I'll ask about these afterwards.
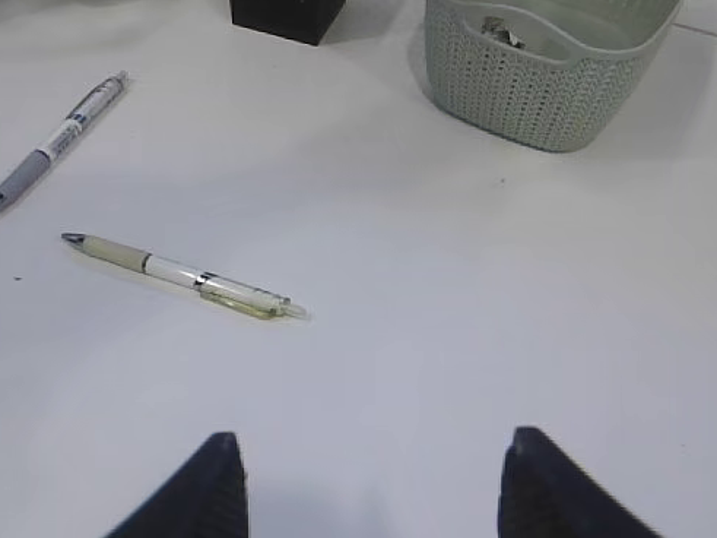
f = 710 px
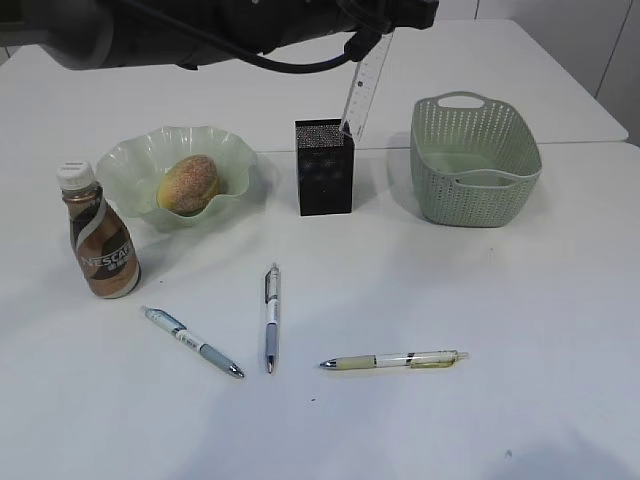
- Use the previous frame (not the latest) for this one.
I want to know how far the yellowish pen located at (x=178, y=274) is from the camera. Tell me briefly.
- About 15.9 in.
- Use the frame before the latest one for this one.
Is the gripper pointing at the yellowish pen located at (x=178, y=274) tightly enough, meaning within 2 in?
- No
